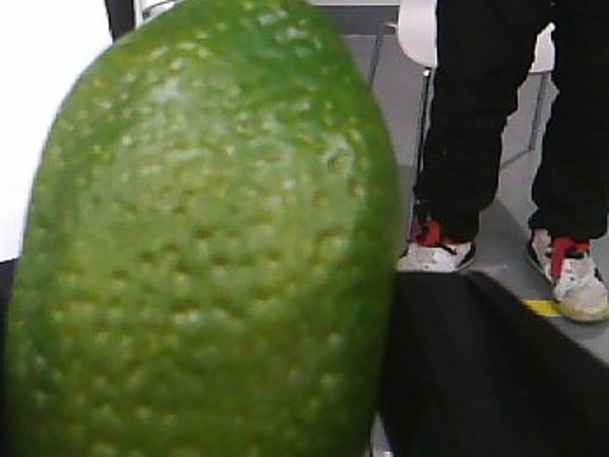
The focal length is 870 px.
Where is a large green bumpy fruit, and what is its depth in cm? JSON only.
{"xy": [200, 299], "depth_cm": 9.6}
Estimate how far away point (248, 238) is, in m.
0.097
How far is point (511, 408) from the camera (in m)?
0.092
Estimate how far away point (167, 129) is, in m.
0.103
